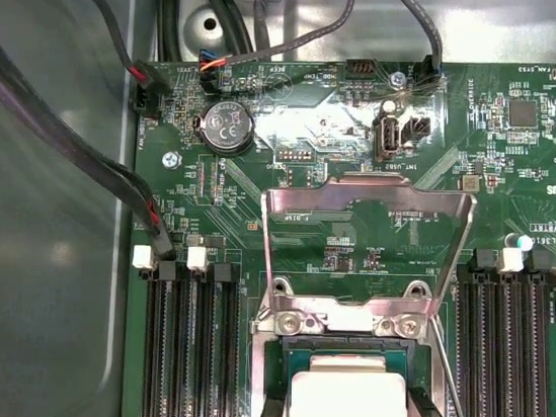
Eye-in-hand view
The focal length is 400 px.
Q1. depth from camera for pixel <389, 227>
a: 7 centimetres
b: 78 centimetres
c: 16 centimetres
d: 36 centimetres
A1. c

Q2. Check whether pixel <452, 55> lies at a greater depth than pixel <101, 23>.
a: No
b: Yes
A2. b

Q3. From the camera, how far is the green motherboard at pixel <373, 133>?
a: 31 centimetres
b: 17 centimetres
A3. b

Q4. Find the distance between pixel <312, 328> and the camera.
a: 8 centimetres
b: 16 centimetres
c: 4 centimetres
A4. b

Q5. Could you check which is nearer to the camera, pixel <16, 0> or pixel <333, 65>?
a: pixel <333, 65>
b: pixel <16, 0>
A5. b

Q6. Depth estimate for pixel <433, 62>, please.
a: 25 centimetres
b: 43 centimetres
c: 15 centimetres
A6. c

